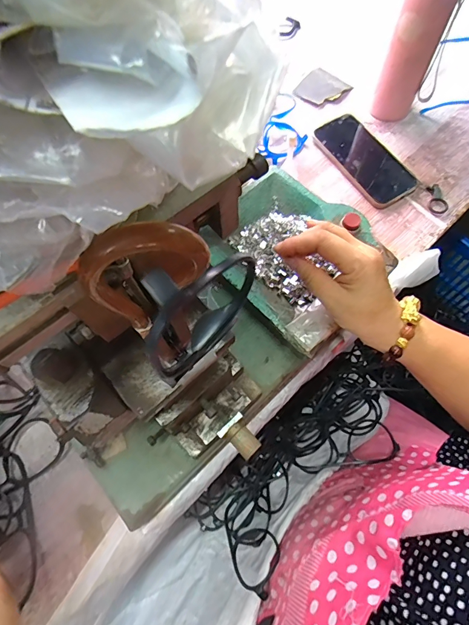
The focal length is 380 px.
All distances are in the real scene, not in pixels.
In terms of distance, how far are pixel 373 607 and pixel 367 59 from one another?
0.622 meters

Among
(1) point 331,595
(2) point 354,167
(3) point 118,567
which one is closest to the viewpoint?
(1) point 331,595

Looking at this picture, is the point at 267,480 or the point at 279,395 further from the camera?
the point at 267,480

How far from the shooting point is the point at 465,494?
10.32 inches

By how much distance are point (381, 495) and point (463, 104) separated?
1.810 ft

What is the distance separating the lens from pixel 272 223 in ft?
1.366

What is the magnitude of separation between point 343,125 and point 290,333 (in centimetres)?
35.9

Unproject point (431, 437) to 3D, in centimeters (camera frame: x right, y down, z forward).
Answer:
(26.3, 16.5, 50.7)

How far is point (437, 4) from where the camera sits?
15.29 inches

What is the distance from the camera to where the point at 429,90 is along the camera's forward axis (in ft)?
1.646

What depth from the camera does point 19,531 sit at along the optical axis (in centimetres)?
38.2

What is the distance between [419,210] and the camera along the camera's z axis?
0.489m

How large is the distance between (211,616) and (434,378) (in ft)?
1.176

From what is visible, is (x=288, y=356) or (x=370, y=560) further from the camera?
(x=288, y=356)

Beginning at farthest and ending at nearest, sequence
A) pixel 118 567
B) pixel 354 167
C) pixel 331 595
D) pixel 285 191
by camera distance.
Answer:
pixel 354 167 > pixel 285 191 > pixel 118 567 > pixel 331 595

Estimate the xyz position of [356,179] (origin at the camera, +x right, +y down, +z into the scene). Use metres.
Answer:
(0.172, -0.189, 0.504)

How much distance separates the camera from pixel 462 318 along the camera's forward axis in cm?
102.2

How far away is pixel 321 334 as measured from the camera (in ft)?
1.186

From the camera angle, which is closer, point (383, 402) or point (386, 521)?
point (386, 521)

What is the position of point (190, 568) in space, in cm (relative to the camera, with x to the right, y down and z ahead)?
(-5.2, 31.4, 50.0)

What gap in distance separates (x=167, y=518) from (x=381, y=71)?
609mm

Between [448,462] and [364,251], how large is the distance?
0.214 m

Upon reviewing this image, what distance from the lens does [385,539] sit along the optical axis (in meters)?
0.250
